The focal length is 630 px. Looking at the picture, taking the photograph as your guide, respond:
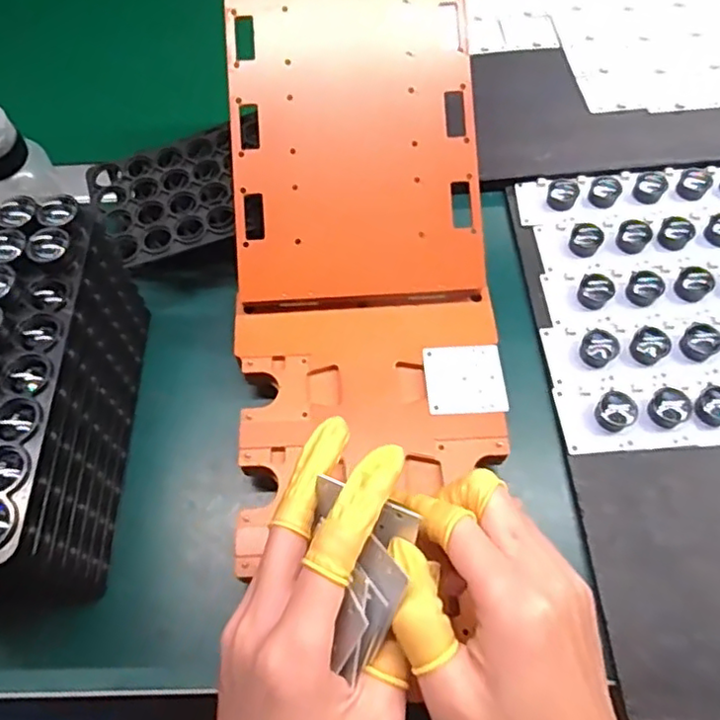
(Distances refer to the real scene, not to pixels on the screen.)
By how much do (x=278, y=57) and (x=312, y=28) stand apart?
30mm

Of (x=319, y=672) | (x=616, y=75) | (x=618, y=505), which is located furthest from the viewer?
(x=616, y=75)

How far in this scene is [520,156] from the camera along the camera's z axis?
506 mm

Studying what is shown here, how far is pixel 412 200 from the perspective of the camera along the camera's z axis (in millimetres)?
405

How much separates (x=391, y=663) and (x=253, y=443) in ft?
0.513

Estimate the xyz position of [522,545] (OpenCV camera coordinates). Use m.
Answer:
(0.065, 0.073, 0.268)

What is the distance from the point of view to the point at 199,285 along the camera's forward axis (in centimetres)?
47.1

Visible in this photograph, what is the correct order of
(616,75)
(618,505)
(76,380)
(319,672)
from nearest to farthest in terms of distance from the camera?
(319,672)
(76,380)
(618,505)
(616,75)

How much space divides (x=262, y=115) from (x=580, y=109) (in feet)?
0.933

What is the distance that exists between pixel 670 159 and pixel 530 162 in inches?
4.24

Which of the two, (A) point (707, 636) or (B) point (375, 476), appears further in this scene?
(A) point (707, 636)

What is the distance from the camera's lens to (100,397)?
366 mm

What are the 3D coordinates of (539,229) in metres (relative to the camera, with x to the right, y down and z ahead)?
(0.136, -0.101, 0.480)

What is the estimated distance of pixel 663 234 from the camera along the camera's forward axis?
0.467m

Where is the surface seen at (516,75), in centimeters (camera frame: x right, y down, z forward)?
(13.7, -25.2, 54.1)

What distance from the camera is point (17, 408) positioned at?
0.988 ft

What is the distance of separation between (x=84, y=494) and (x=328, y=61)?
30.5cm

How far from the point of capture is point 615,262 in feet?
1.529

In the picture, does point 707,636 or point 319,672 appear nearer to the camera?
point 319,672

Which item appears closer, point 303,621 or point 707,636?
point 303,621

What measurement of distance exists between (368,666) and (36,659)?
0.222m

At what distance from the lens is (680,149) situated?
50.5 centimetres

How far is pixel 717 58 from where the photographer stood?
545mm
